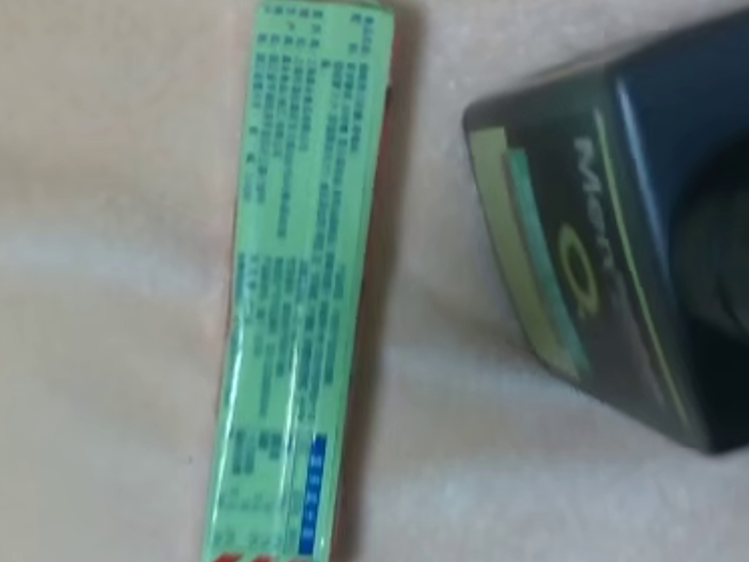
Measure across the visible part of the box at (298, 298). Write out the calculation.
Real size ~ 2.7 cm
Edges: (231, 292), (359, 304)
Size in pixels = sqrt((359 - 231)**2 + (304 - 292)**2) = 129 px
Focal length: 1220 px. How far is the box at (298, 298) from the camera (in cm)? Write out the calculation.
Distance = focal length * real size / size in pixels = 1220 * 2.7 / 129 = 25.5 cm
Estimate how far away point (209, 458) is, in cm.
27.9
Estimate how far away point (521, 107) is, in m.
0.217
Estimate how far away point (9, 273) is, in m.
0.270
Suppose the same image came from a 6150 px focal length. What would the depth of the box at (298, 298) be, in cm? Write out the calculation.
Distance = focal length * real size / size in pixels = 6150 * 2.7 / 129 = 128.7 cm
